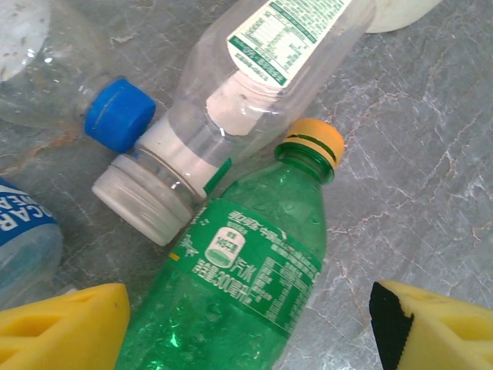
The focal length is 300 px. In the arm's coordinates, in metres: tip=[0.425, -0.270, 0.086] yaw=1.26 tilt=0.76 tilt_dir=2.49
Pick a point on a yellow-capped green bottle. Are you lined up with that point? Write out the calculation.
Yellow-capped green bottle: at (246, 286)
Going straight down, the gripper lands at: (239, 295)
Gap right in the image: about 0.002 m
Gap up in the image: about 0.003 m
Image right, in the arm's axes = (cos(yaw), sin(yaw)) = (cos(1.26), sin(1.26)) = (0.306, 0.952)
Image up, in the arm's axes = (-sin(yaw), cos(yaw)) = (-0.952, 0.306)
Move = gap right * image right + gap up * image up = 0.002 * (0.306, 0.952) + 0.003 * (-0.952, 0.306) = (-0.002, 0.003) m
New position = tip + move = (0.425, -0.270) + (-0.002, 0.003) = (0.423, -0.267) m
Distance to move = sqrt((-0.002)^2 + 0.003^2) = 0.004 m
Lined up (within 0.02 m)? 0.004 < 0.02, so yes
